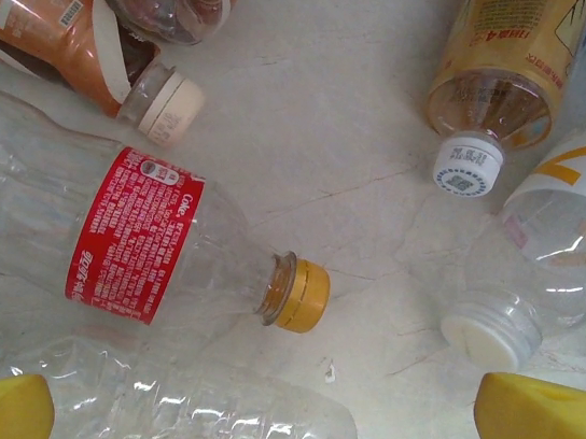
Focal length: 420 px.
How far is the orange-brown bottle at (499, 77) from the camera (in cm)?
20.3
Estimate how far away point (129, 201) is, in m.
0.136
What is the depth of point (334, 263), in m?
0.220
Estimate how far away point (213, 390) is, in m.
0.145
